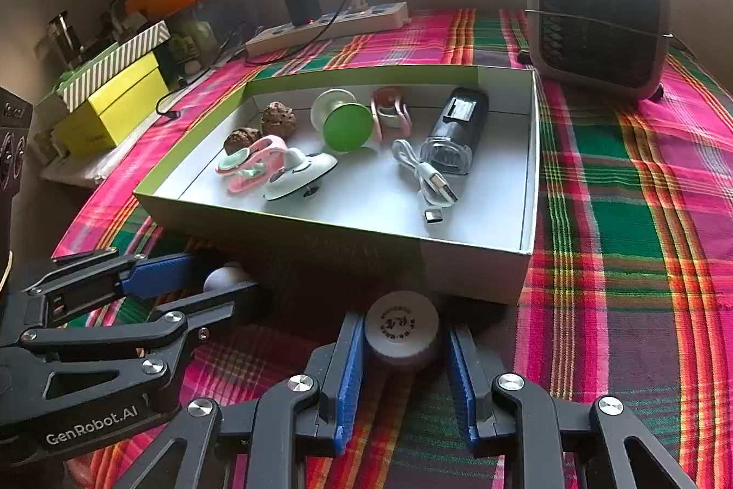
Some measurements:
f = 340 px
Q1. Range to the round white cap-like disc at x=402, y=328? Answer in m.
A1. 0.111 metres

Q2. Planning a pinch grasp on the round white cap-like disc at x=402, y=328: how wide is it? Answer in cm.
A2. 2.6 centimetres

